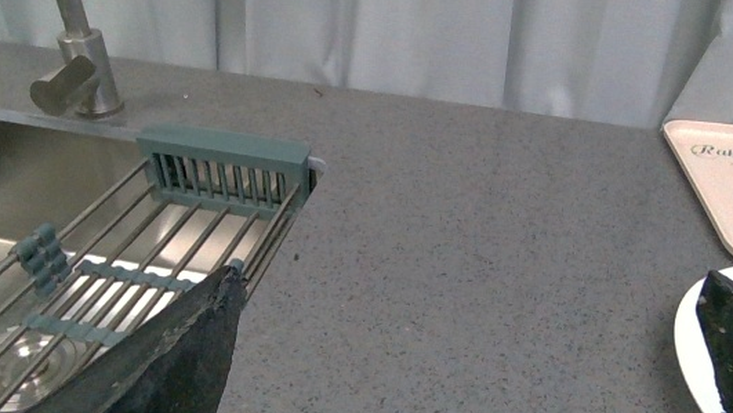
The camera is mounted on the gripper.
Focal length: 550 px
left/right distance from the fingertips to the plate at (x=706, y=321)
Use mm.
Right by 41mm
How far is the plate at (x=706, y=321) from me, looking through this camera? Use mm.
95mm
